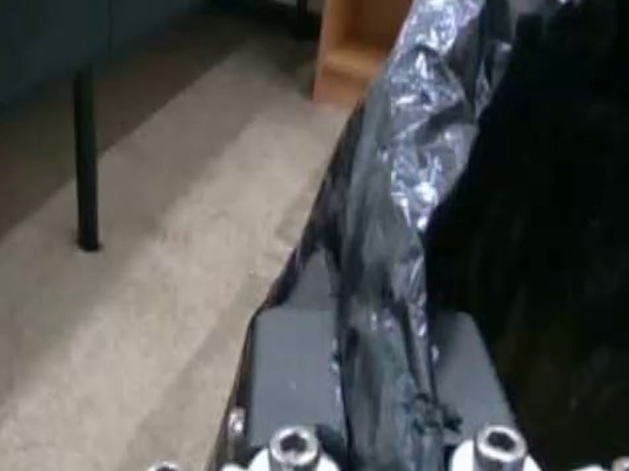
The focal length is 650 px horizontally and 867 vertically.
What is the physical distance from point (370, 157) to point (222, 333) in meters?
0.61

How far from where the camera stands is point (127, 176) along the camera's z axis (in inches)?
37.11

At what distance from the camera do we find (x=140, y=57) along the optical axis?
4.384ft

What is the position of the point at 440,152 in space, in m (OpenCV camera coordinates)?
(0.024, -0.012, 0.125)

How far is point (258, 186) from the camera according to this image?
0.99m

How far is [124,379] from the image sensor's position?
2.073 feet

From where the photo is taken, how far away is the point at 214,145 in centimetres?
107.2

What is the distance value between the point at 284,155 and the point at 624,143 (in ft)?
3.01

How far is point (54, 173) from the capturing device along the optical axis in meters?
0.91

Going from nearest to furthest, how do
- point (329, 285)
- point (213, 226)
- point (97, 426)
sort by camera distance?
point (329, 285) < point (97, 426) < point (213, 226)

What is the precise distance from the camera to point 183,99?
1.21m

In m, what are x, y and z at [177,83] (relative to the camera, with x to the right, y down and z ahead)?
(-0.266, -0.219, 1.259)

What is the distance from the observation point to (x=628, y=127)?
0.613ft

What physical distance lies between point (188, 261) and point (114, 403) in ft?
0.73

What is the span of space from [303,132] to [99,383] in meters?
0.64

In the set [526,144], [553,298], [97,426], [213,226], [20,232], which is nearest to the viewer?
[526,144]

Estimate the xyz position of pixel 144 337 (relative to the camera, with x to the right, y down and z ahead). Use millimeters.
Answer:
(-183, 83, 685)

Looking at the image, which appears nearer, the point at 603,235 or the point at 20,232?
the point at 603,235

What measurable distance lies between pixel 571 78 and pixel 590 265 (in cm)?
5.1

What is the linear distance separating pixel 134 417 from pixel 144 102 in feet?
2.15

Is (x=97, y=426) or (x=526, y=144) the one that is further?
(x=97, y=426)

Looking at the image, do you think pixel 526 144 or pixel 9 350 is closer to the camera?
pixel 526 144

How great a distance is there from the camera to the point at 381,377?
0.10 metres
